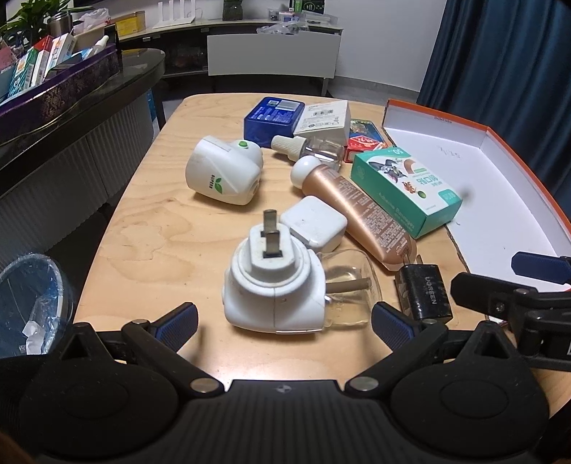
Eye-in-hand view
Input: In this image, is pixel (93, 93) over 12 cm away from the camera? Write 1 for yes and 0 for no.
Output: 1
Input: Range to pixel (232, 229)?
Output: About 21.9 cm from the camera.
Input: How far away does pixel (114, 282) sit from the point where this was shot?
Output: That's 17.5 cm.
Input: Is pixel (104, 104) less than 70 cm away from where the picture was taken? Write 1 for yes and 0 for no.
Output: 1
Input: Depth to pixel (373, 311), please.
Output: 13.2 cm, roughly.
Input: Tell me the distance between the camera and pixel (404, 54).
Output: Estimated at 141.5 cm.
Input: Quick check: how far is pixel (114, 282) from pixel (369, 131)?
Output: About 33.2 cm.
Input: Along the viewing direction, how far away is pixel (369, 131)?
Output: Approximately 32.6 cm.
